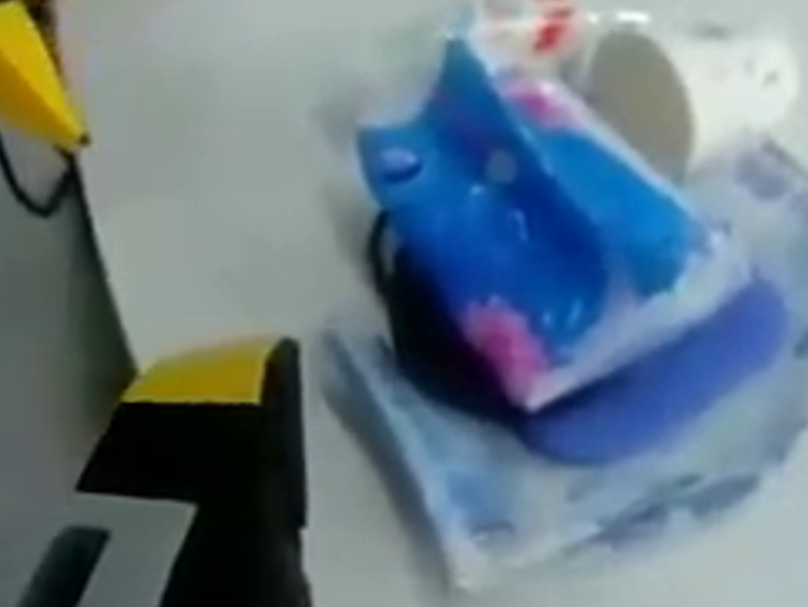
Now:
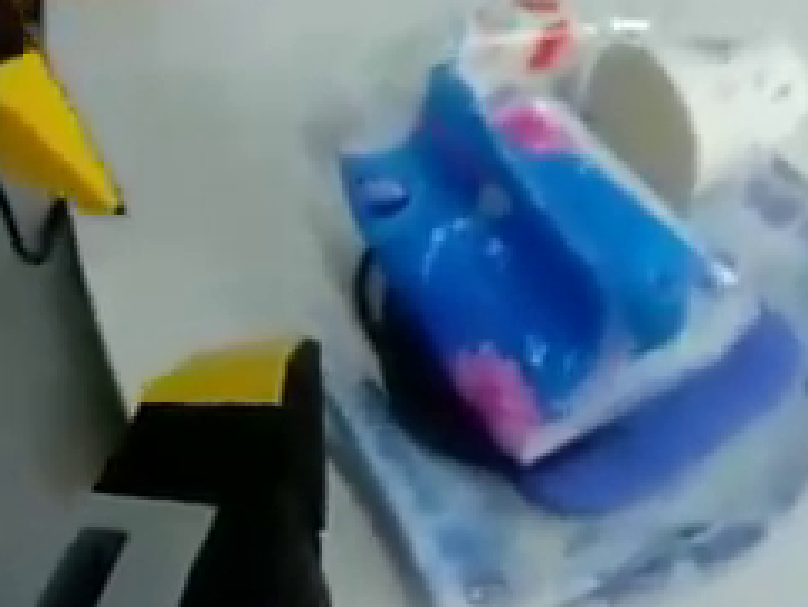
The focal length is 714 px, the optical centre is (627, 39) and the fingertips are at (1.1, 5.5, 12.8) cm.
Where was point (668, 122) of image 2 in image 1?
[667, 102]
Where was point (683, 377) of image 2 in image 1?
[682, 332]
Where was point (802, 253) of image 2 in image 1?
[793, 225]
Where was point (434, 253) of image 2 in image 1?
[446, 214]
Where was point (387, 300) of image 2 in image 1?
[400, 257]
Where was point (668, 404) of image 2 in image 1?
[668, 357]
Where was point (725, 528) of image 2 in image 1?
[720, 479]
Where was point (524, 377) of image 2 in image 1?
[532, 327]
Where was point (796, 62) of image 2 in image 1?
[784, 50]
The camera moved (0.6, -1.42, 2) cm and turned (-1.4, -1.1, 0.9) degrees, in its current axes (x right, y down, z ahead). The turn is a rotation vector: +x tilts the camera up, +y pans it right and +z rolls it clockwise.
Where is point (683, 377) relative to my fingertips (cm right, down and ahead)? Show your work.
Match in image 1: (682, 332)
Lens distortion: too large to triangulate
Depth ≈ 22.6 cm
Right of the camera ≈ 1.9 cm
Down from the camera ≈ 11.7 cm
Offset = (right, down, depth) - fingertips = (1.9, 11.7, 22.6) - (1.1, 5.5, 12.8) = (0.8, 6.2, 9.8) cm
Between the fingers? no
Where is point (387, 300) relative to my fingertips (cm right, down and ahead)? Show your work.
Match in image 1: (400, 257)
Lens distortion: too large to triangulate
Depth ≈ 24.0 cm
Right of the camera ≈ -8.9 cm
Down from the camera ≈ 9.6 cm
Offset = (right, down, depth) - fingertips = (-8.9, 9.6, 24.0) - (1.1, 5.5, 12.8) = (-10.0, 4.1, 11.2) cm
Between the fingers? no
